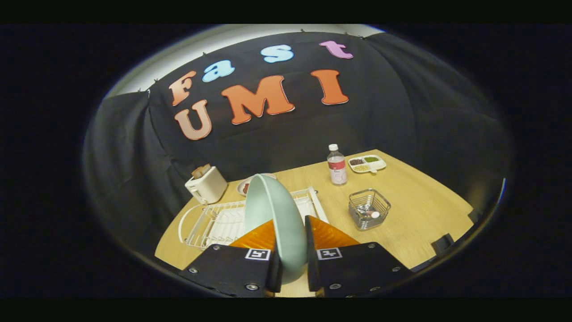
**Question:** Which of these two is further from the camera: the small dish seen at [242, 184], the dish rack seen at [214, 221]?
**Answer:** The small dish.

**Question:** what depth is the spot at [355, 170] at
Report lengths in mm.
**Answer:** Approximately 561 millimeters.

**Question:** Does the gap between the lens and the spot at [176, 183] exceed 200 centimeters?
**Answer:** No.

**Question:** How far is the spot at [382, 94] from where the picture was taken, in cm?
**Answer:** Approximately 58.3 centimeters.

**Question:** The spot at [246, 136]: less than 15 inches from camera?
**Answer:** No.

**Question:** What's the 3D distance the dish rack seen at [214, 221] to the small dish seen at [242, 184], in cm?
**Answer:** Approximately 25.7 centimeters.

